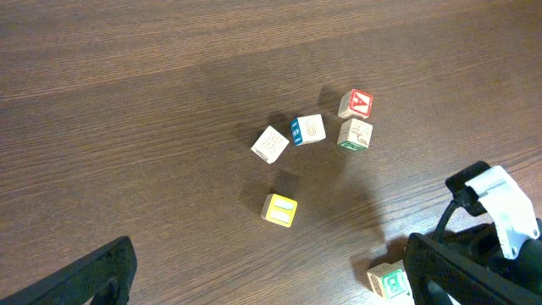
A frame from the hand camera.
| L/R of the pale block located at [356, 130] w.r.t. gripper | Right. |
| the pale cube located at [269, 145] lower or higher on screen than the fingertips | Higher. |
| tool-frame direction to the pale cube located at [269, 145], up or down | Down. |
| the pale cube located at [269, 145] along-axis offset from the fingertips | 0.217 metres. |
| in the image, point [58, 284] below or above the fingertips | Below. |
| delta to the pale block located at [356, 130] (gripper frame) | 0.106 metres to the right, 0.054 metres down, 0.251 metres forward. |
